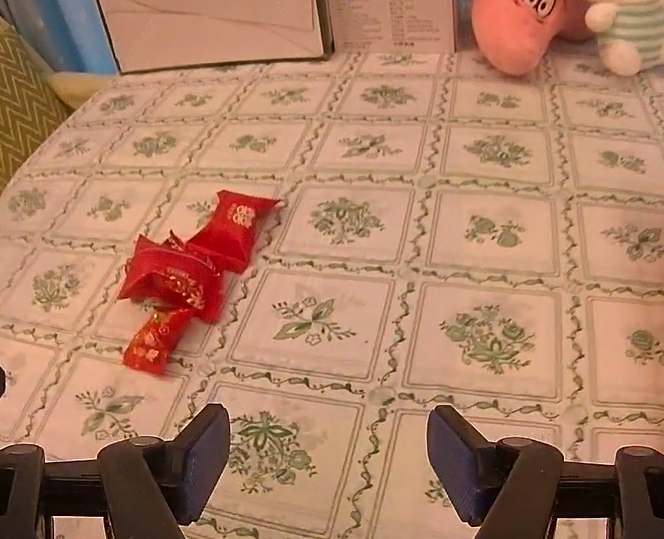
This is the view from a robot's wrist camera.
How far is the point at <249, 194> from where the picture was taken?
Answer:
About 42.0cm from the camera.
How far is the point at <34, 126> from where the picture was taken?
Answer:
About 111.0cm from the camera.
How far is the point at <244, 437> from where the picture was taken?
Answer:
About 27.6cm from the camera.
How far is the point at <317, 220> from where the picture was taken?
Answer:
About 38.8cm from the camera.
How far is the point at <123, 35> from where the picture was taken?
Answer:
About 59.7cm from the camera.
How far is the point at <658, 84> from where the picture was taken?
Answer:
About 47.3cm from the camera.
